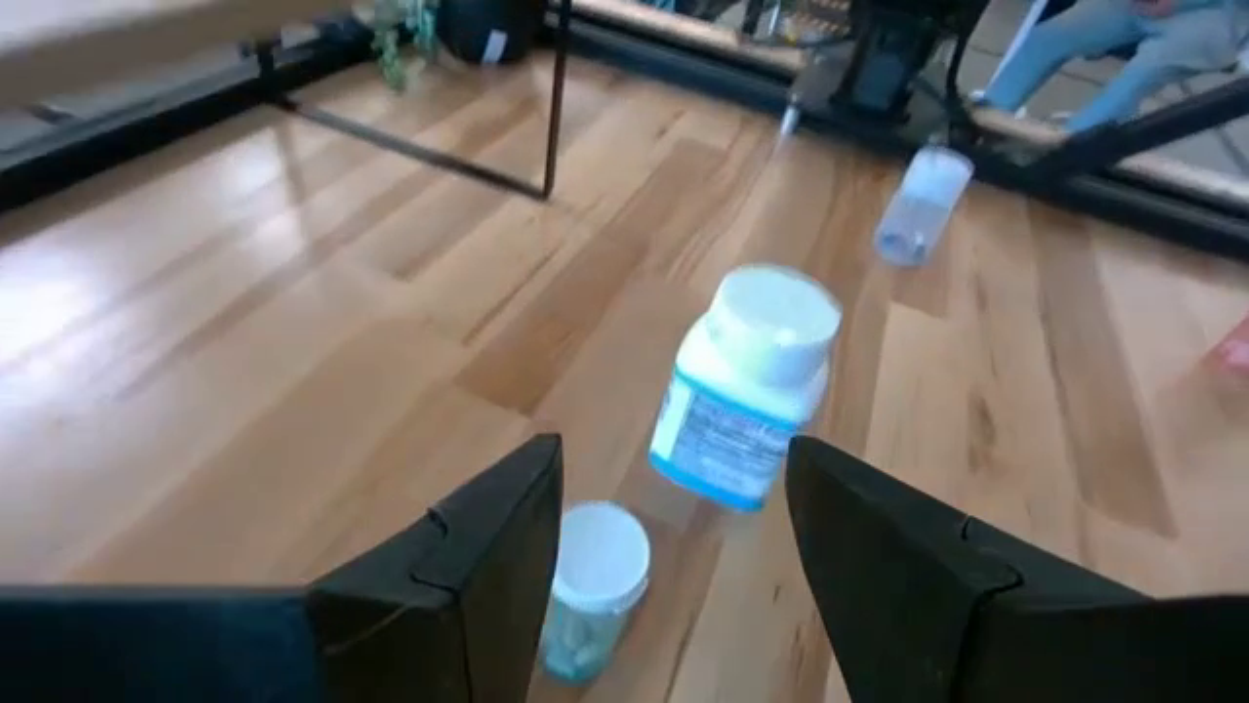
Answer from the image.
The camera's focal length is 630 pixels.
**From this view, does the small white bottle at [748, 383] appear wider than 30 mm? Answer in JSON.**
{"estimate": true}

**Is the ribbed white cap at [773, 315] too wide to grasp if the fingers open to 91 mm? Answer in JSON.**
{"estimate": false}

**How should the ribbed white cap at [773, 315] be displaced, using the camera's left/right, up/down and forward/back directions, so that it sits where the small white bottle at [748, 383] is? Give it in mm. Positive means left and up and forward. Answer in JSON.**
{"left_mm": 7, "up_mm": -21, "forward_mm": 4}

